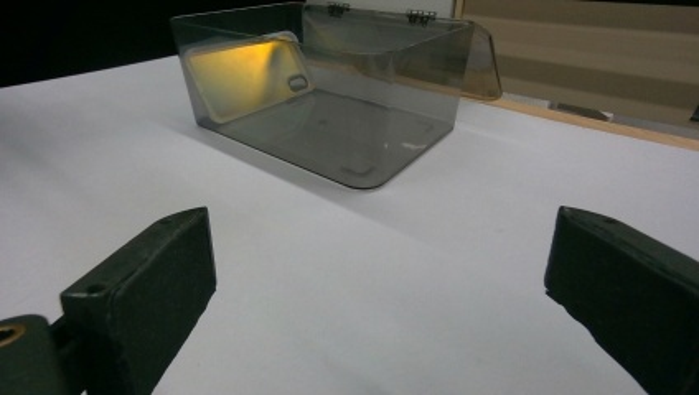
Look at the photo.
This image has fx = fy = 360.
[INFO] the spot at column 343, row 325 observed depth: 0.172 meters.
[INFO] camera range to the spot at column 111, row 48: 1.224 meters.
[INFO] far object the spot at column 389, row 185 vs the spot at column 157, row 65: The spot at column 157, row 65.
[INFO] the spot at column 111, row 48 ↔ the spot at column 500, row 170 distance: 1.413 meters.
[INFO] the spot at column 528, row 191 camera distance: 0.270 meters.
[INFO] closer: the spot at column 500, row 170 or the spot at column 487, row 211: The spot at column 487, row 211.
